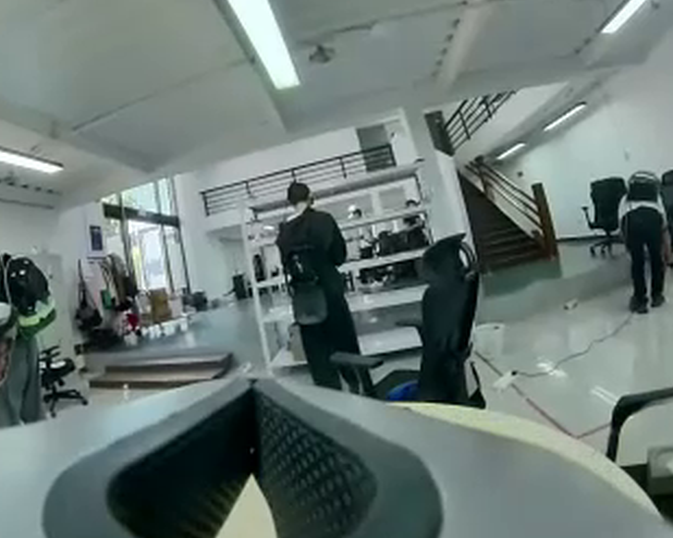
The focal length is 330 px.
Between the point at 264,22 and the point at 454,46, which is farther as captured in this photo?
the point at 454,46

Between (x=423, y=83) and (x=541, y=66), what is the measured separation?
1.59 metres

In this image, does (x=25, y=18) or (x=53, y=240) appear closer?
(x=25, y=18)

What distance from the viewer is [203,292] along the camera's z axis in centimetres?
530.2

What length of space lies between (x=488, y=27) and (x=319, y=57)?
1865mm

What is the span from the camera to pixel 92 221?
4.47 meters

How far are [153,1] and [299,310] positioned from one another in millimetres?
2312

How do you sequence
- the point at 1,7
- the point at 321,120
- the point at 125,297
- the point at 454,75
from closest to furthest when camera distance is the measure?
the point at 1,7 < the point at 454,75 < the point at 321,120 < the point at 125,297

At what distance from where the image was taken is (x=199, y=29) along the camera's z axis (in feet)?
5.75

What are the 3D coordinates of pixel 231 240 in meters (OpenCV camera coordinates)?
(-1.758, -0.459, 5.371)

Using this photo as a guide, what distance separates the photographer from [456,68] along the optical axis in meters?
3.02

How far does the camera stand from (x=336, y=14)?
2018mm

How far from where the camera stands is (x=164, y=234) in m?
5.00

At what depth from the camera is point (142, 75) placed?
2009 millimetres

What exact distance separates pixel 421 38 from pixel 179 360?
4.35 metres

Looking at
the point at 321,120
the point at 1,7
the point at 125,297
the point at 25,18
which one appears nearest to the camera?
the point at 1,7

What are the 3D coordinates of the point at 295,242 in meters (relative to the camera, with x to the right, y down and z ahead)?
(-0.287, -0.181, 2.317)

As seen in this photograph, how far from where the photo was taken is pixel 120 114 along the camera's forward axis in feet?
8.05

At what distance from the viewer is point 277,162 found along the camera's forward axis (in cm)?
534.4

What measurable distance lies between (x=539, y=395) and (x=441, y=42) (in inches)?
119.92

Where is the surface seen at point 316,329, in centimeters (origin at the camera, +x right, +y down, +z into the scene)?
(-13.8, 45.4, 247.3)

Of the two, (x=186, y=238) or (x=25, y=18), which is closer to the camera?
(x=25, y=18)

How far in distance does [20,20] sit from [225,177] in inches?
166.58
